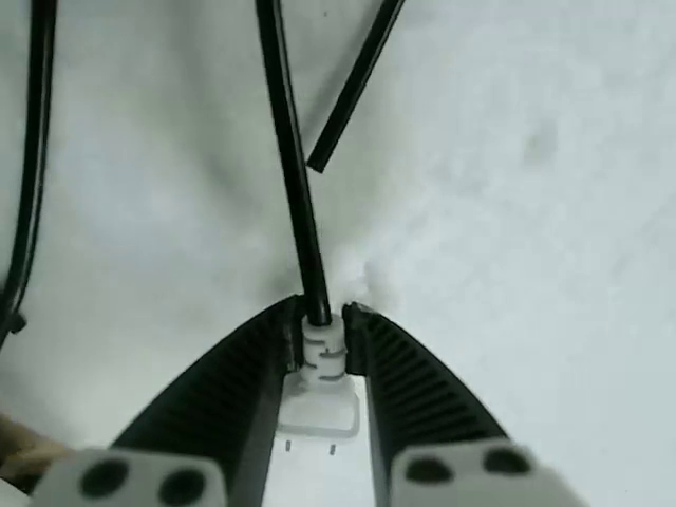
Tell me the distance from the camera to point (75, 238).
approximately 13.8cm
Tell me how far into the scene point (136, 303) sits, measured from the camera.
approximately 14.8cm
Camera distance of point (138, 242)?
approximately 13.9cm
Point (172, 109) and point (626, 281): which one is nearer to the camera?
point (172, 109)
Using depth, how far is point (75, 238) from point (70, 192)?
approximately 1.4cm
